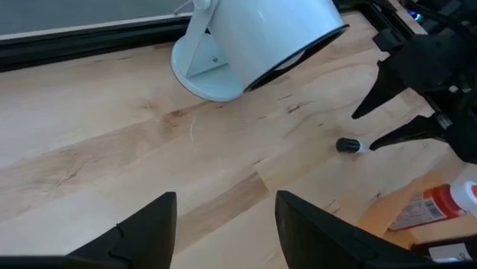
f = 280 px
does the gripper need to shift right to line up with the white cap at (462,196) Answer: yep
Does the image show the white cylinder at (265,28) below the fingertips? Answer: nope
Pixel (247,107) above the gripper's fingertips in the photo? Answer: yep
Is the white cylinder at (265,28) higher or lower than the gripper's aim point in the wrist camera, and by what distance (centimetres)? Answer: 7.6cm up
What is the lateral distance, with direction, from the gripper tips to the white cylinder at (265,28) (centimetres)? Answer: 4.0cm right
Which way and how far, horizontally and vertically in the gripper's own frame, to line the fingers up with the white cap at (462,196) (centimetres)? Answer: 24.4cm right; 7.4cm down
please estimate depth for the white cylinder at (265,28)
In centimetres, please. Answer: 22.6cm
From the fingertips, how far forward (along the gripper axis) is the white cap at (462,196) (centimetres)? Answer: 14.7cm
